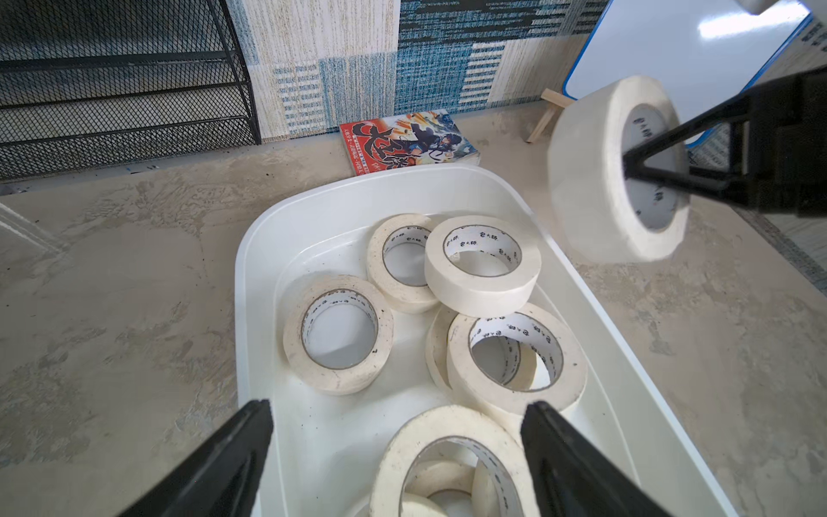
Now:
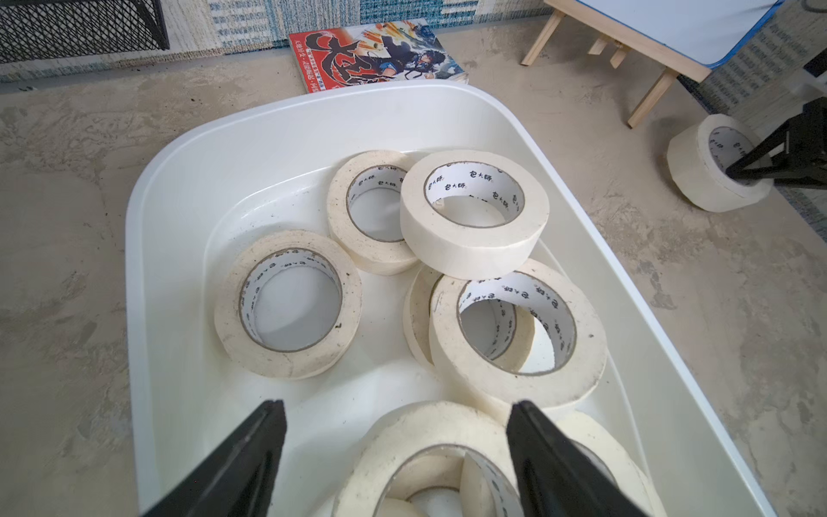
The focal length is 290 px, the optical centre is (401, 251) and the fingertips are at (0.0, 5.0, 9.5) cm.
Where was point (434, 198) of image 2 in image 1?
[451, 253]
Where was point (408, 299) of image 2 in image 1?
[430, 333]
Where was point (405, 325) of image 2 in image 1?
[427, 355]
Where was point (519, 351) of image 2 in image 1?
[523, 381]
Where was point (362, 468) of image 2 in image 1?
[391, 455]
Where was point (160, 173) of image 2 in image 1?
[256, 234]
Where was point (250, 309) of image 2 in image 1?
[306, 335]
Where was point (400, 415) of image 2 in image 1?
[423, 413]
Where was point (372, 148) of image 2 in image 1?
[403, 212]
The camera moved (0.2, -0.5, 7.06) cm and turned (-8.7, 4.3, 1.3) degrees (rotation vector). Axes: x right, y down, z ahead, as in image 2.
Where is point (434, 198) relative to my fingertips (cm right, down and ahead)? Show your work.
Same point in image 1: (451, 253)
Lens distortion: small, but non-square pixels can throw off triangulation
Estimated depth: about 25.4 cm
Right of the camera: about 2.9 cm
Down from the camera: about -4.3 cm
From the fingertips = (right, down, depth) - fingertips = (2.9, -4.3, 25.4) - (0.0, 5.0, 9.5) = (2.9, -9.3, 15.9) cm
Would closing now pinch that exact spot? no
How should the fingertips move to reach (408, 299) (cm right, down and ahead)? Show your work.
Same point in image 1: (430, 333)
Lens distortion: small, but non-square pixels can throw off triangulation
Estimated depth: about 26.2 cm
Right of the camera: about 0.7 cm
Down from the camera: about 4.1 cm
From the fingertips = (right, down, depth) - fingertips = (0.7, 4.1, 26.2) - (0.0, 5.0, 9.5) = (0.7, -0.9, 16.7) cm
Would closing now pinch that exact spot? no
